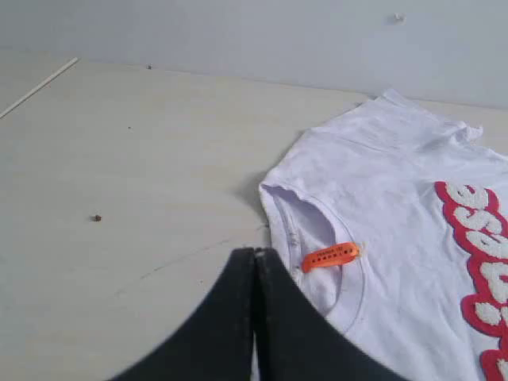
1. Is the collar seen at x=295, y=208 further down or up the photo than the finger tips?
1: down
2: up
2
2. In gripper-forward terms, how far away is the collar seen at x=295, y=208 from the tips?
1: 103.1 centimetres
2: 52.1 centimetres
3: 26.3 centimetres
3
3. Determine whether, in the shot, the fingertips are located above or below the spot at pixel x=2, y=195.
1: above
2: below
2
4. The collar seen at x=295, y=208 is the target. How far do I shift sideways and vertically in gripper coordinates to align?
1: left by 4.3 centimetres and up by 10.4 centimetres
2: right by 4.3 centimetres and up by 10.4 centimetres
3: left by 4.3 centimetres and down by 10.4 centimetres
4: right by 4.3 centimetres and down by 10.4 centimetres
4
